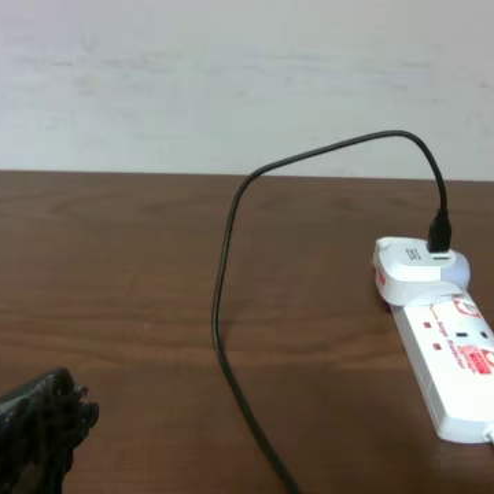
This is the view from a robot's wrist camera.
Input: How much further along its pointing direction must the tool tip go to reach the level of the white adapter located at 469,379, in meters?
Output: 0.152 m along the approach axis.
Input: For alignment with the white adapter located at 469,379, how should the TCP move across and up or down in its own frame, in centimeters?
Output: The gripper should go 11.2 cm right and 12.6 cm down.
